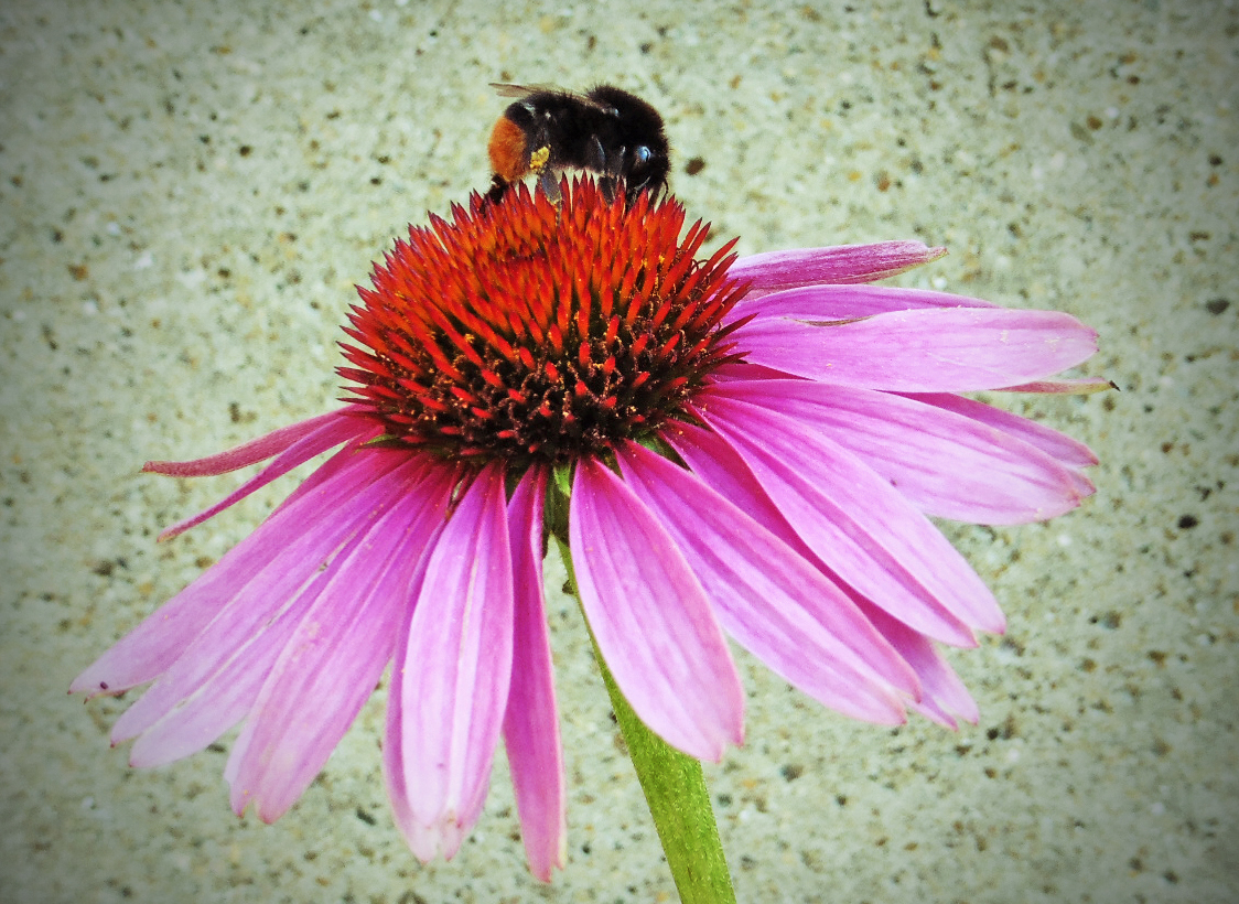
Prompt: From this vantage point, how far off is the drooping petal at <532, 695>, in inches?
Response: 3.1 in

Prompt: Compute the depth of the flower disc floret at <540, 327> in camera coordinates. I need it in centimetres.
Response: 9.4 cm

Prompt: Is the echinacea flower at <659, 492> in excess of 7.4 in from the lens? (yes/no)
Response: no

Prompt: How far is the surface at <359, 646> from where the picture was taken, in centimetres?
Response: 8.4 cm

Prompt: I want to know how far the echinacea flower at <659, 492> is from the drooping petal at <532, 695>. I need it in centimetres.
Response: 1.9 cm

